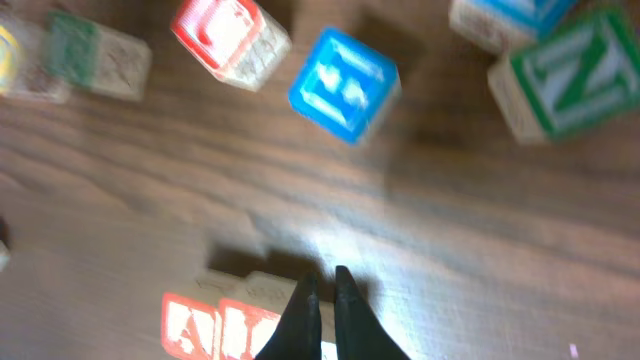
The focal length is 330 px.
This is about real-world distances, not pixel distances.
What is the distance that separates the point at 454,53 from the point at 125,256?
8.03 inches

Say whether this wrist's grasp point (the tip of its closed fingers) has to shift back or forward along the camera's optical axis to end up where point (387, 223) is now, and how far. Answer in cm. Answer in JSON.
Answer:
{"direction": "forward", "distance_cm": 5.0}

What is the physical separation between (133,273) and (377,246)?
145 millimetres

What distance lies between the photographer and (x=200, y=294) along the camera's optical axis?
0.151 meters

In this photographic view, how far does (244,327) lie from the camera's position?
0.448ft

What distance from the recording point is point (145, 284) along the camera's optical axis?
0.189 meters

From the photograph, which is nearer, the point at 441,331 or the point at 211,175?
the point at 441,331

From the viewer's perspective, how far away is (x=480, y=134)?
130 millimetres

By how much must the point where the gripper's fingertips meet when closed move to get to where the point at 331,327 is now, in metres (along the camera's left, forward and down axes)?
(-0.007, 0.045, 0.029)

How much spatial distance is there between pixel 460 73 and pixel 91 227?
21.9 cm

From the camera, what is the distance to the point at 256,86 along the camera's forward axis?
0.154m

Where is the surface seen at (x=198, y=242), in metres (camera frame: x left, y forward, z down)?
(0.064, 0.175, 0.035)

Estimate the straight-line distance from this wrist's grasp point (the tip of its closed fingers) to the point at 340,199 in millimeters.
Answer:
61

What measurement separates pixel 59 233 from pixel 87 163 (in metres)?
0.054

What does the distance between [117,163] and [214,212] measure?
0.068 meters

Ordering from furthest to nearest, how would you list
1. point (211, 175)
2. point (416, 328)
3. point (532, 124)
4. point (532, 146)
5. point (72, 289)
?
1. point (72, 289)
2. point (211, 175)
3. point (416, 328)
4. point (532, 146)
5. point (532, 124)

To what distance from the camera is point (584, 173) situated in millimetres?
121

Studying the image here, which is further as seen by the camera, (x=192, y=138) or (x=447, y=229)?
(x=192, y=138)

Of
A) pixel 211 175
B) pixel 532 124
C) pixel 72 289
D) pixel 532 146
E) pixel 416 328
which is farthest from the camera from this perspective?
pixel 72 289

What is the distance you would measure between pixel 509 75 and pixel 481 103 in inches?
1.03

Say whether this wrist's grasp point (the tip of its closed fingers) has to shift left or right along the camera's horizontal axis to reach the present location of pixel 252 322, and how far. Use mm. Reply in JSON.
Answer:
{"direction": "left", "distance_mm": 27}

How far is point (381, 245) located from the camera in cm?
14.6

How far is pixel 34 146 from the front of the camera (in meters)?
0.204

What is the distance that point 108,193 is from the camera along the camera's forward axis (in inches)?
7.47

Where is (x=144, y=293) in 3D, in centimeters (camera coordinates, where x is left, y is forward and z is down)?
(10.2, 19.0, 6.8)

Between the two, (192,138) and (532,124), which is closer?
(532,124)

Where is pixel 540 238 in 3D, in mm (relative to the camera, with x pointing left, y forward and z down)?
(-89, 128, 24)
